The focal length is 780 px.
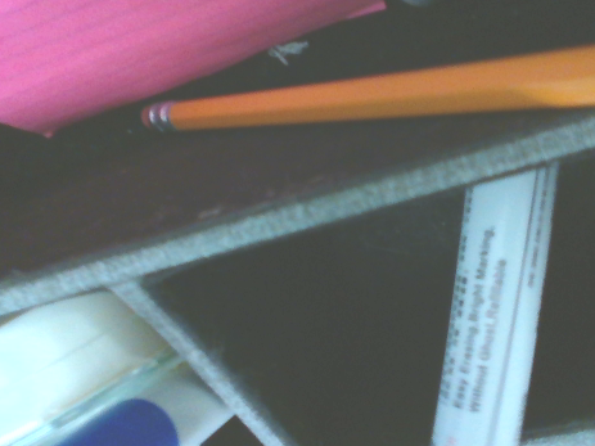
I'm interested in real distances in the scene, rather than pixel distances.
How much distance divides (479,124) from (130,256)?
50 mm

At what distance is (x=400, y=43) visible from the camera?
17.8cm

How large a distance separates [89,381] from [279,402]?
0.125ft

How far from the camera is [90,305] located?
5.56 inches

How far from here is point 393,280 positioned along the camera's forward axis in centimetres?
21.8

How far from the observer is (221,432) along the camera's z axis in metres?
0.20

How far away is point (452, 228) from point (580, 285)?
0.141 feet

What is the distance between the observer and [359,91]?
0.340 feet

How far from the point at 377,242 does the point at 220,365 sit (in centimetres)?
8.5

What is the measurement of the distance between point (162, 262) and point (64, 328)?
0.130ft

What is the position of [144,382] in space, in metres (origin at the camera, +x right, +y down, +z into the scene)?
(-0.028, 0.029, 0.145)

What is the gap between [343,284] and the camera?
0.709 ft

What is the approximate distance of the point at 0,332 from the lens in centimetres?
13.7

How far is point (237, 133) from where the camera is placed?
0.14m

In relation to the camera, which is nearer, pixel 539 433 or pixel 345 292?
pixel 539 433

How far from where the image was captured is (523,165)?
0.09 m

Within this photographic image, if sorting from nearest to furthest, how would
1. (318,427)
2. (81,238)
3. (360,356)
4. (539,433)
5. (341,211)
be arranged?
(341,211), (81,238), (539,433), (318,427), (360,356)

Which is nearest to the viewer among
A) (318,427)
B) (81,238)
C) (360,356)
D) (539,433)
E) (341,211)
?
(341,211)

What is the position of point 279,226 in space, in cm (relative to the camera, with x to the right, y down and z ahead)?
(-0.2, 0.0, 9.8)

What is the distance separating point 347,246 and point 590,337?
0.08m

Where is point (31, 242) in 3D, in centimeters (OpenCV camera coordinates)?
(-4.5, 0.3, 13.6)

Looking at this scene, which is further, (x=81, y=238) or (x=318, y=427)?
(x=318, y=427)

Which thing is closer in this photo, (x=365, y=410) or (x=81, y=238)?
(x=81, y=238)
